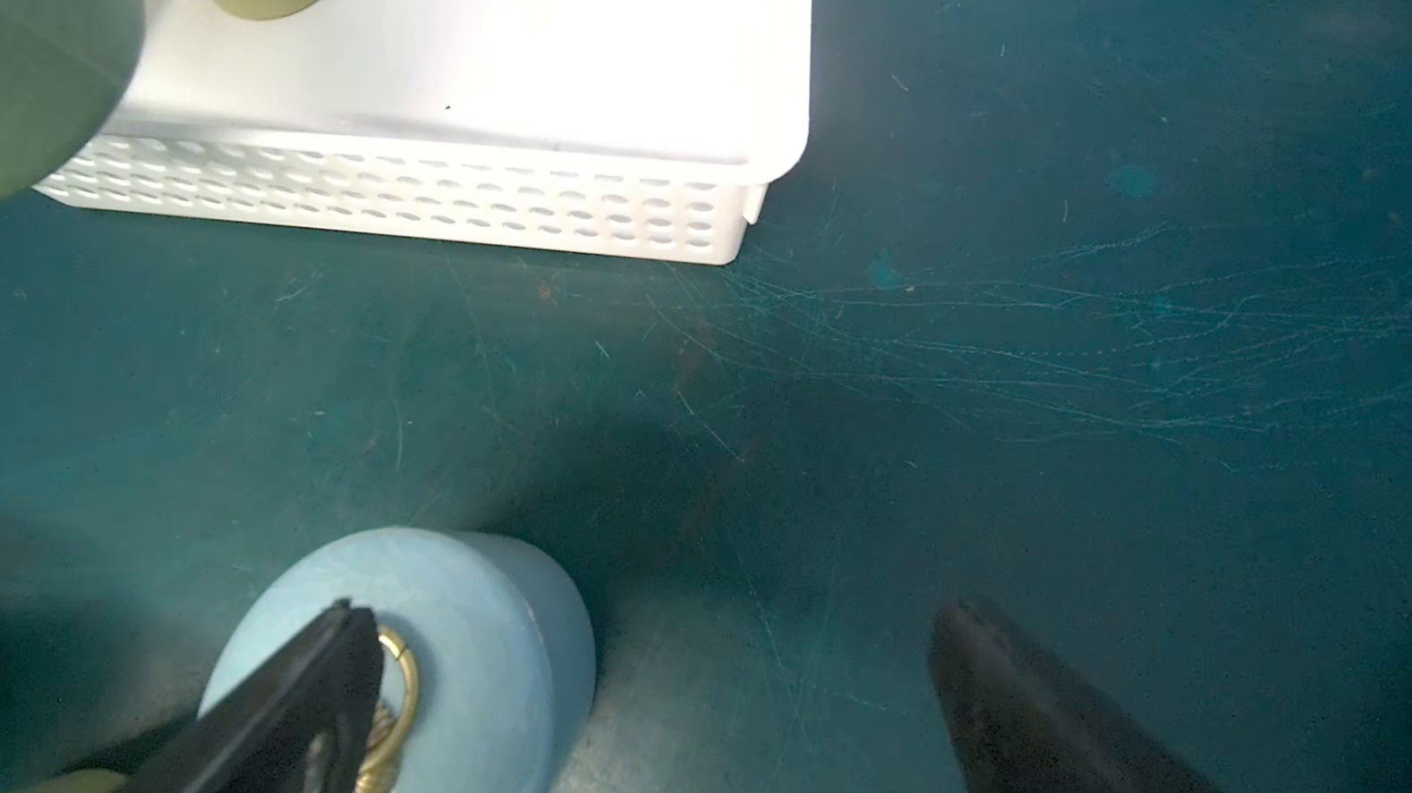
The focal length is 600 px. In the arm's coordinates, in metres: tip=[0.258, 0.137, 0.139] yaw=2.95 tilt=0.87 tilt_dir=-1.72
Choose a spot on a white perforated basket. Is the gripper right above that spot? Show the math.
White perforated basket: at (540, 78)
Where the gripper would land: (662, 619)
Error right in the image ≈ -0.060 m
Error up in the image ≈ 0.228 m
Image right, in the arm's axes = (cos(yaw), sin(yaw)) = (cos(2.95), sin(2.95)) = (-0.982, 0.190)
Image up, in the arm's axes = (-sin(yaw), cos(yaw)) = (-0.190, -0.982)
Move = error right · image right + error up · image up = -0.060 · (-0.982, 0.190) + 0.228 · (-0.190, -0.982) = (0.016, -0.235) m
Goal = tip + move = (0.258, 0.137) + (0.016, -0.235) = (0.274, -0.098) m
Distance to move = √(0.016² + (-0.235)²) = 0.236 m
Lined up (within 0.02 m)? 0.236 ≥ 0.02, so no
